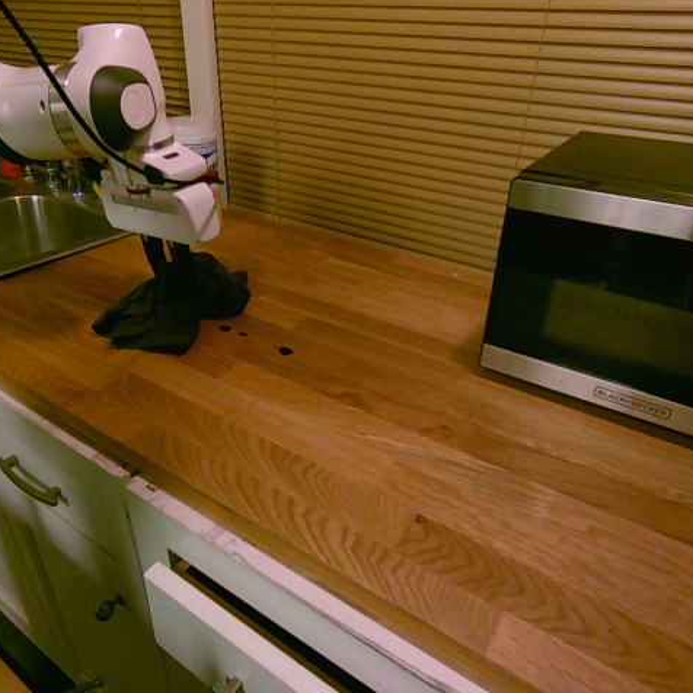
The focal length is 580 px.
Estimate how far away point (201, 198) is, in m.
0.69
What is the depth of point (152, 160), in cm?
67.5
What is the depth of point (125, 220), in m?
0.79
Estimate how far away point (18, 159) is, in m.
0.63
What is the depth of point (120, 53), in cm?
60.7
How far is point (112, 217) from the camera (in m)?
0.80
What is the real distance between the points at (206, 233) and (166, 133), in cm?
12.7
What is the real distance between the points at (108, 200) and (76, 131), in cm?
21.5
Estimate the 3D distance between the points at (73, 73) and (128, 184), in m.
0.15
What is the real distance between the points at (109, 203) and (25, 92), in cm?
22.2
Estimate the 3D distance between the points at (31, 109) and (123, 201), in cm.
20.3
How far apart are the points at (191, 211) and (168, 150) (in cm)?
8.4
